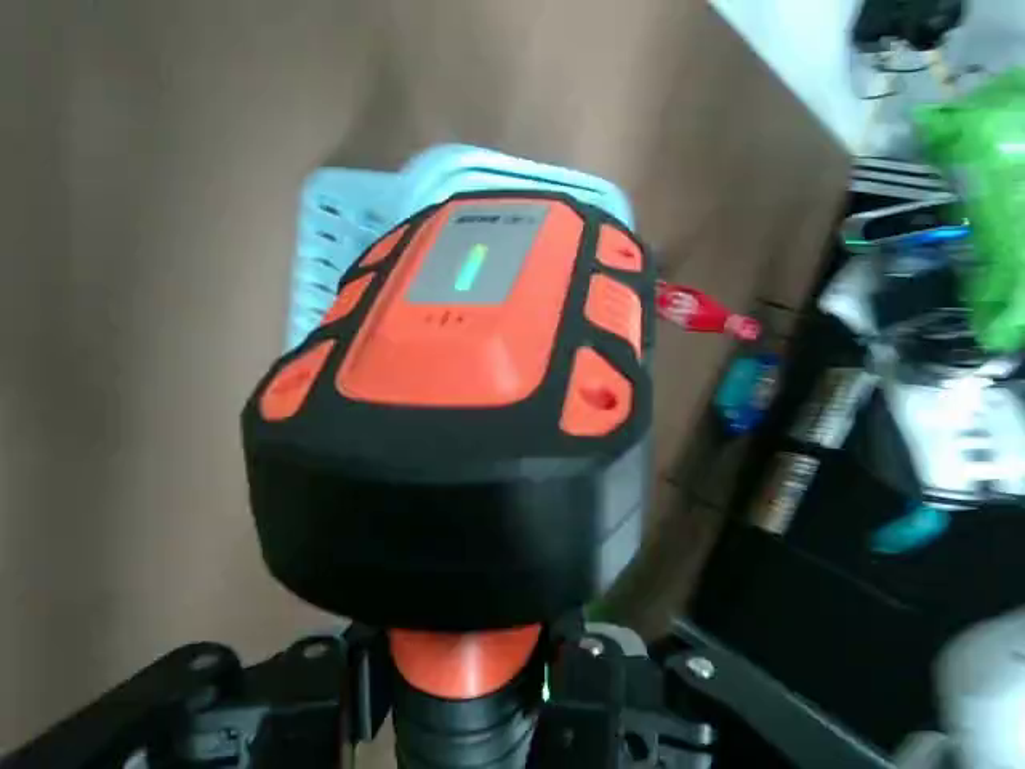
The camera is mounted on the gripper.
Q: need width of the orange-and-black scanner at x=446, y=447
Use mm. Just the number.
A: 59
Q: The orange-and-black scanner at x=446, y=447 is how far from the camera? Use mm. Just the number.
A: 79
